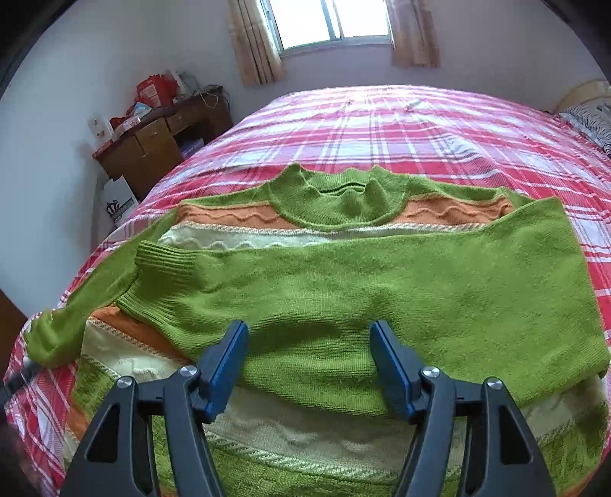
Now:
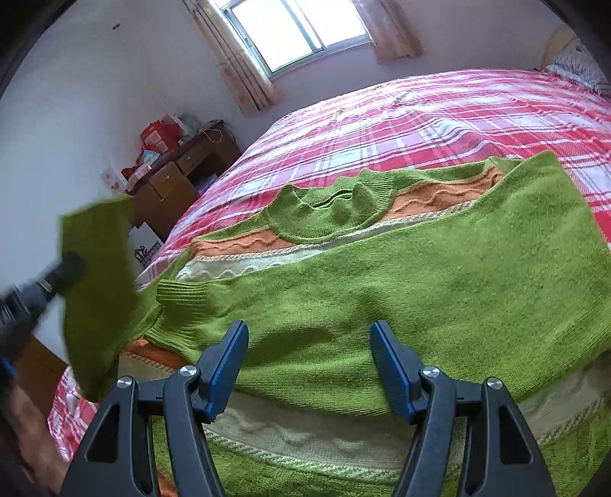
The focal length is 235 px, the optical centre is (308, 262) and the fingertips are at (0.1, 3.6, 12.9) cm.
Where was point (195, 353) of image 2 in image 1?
[177, 331]
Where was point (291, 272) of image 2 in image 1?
[295, 256]
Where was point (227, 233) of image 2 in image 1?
[220, 201]
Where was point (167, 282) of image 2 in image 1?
[149, 244]
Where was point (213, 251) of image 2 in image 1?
[204, 218]
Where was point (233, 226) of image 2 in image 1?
[228, 195]
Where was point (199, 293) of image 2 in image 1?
[185, 263]
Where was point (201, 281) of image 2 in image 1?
[188, 249]
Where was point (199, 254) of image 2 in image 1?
[188, 219]
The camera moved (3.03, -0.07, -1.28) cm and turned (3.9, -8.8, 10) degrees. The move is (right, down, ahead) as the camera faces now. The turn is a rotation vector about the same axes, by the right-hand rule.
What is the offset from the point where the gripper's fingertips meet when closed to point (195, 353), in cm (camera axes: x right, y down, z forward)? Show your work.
Same point in image 1: (177, 331)
Lens distortion: large, but it mostly cancels out here
With the camera's turn undone = (177, 331) rotated by (-3.9, 8.8, -10) degrees = (233, 361)
Shift in x = 233 − 195 = 38 px
Pixels from centre = 233 − 308 = -75 px
Depth = (focal length × move right − pixels from centre × move ahead) / shift = (235 × 3.03 − (-75) × (-1.28)) / 38 = (712.05 − 96) / 38 = 616.05 / 38 = 16.2 cm
Right of the camera ≈ -9.0 cm
Down from the camera ≈ 7.2 cm
From the fingertips = (right, down, depth) − fingertips = (-9.0, 7.2, 16.2) − (0.1, 3.6, 12.9) = (-9.1, 3.6, 3.3) cm
Between the fingers? no
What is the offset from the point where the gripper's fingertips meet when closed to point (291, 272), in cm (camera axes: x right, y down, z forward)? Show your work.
Same point in image 1: (295, 256)
Lens distortion: small
With the camera's turn undone = (295, 256) rotated by (-3.9, 8.8, -10) degrees = (332, 271)
Shift in x = 332 − 291 = 41 px
Pixels from centre = 332 − 308 = 24 px
Depth = (focal length × move right − pixels from centre × move ahead) / shift = (235 × 3.03 − 24 × (-1.28)) / 41 = (712.05 − (-30.72)) / 41 = 742.77 / 41 = 18.1 cm
Right of the camera = (x − centre x) × depth / focal length = (291 − 308) × 18.1 / 235 = -1.3 cm
Down from the camera = (y − centre y) × depth / focal length = (272 − 262) × 18.1 / 235 = 0.8 cm
From the fingertips = (right, down, depth) − fingertips = (-1.3, 0.8, 18.1) − (0.1, 3.6, 12.9) = (-1.4, -2.8, 5.2) cm
Between the fingers? no
